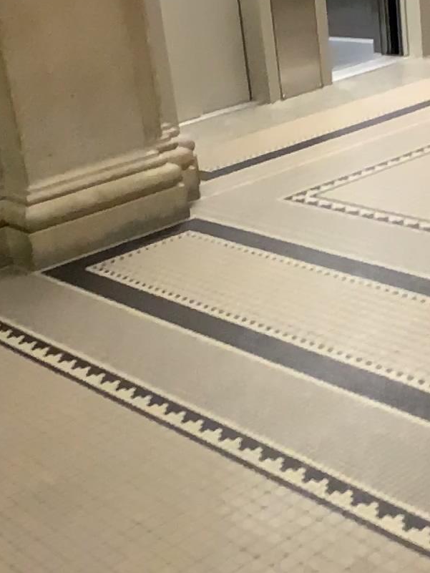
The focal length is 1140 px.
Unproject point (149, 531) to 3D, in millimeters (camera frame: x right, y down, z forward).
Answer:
(-142, 535, 2496)

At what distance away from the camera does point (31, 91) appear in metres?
4.30

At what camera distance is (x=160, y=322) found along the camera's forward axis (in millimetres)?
3593

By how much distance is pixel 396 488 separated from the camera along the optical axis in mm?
2498

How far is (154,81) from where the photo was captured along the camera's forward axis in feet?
15.0

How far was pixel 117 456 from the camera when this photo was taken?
2.84 m

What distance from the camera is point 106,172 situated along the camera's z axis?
4476mm

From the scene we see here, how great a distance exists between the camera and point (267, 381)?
122 inches

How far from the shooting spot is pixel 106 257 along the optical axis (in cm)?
423

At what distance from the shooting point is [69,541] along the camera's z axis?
250 cm
